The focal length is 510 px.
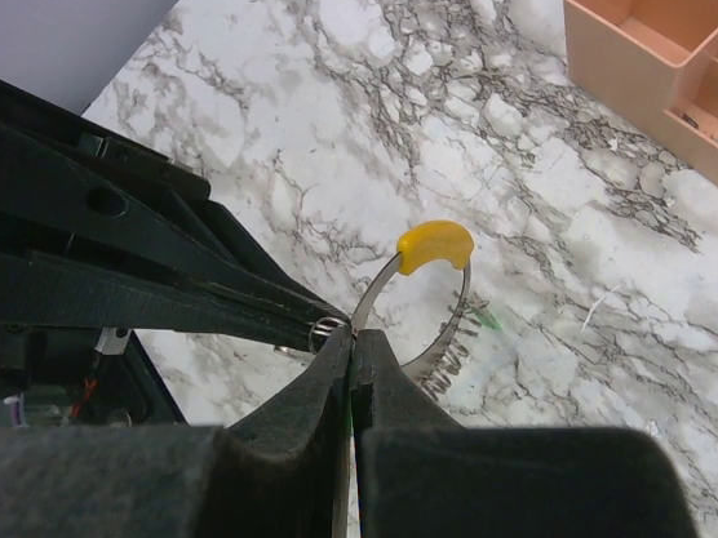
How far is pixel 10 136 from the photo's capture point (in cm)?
12.6

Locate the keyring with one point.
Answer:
[403, 279]

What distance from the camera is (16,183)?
127 millimetres

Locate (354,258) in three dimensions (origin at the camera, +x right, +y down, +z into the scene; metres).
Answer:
(-0.003, -0.008, 0.411)

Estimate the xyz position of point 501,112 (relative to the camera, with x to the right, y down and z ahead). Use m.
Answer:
(0.109, -0.120, 0.386)

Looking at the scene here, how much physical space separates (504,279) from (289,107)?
25.4 centimetres

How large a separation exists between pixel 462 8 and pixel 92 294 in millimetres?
390

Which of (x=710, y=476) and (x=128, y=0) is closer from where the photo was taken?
(x=710, y=476)

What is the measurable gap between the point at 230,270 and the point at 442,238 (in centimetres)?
8.8

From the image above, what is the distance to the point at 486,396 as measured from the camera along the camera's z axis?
347 mm

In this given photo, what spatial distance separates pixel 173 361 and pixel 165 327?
340mm

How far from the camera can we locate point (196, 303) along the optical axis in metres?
0.15

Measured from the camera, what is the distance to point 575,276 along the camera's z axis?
34.0cm

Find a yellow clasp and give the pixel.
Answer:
[434,243]

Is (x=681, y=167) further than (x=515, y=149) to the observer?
No

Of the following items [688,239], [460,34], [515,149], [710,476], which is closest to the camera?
[710,476]

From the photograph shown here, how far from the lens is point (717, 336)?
29.9 centimetres

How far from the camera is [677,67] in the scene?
0.26 metres

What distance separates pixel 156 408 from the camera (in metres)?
0.46
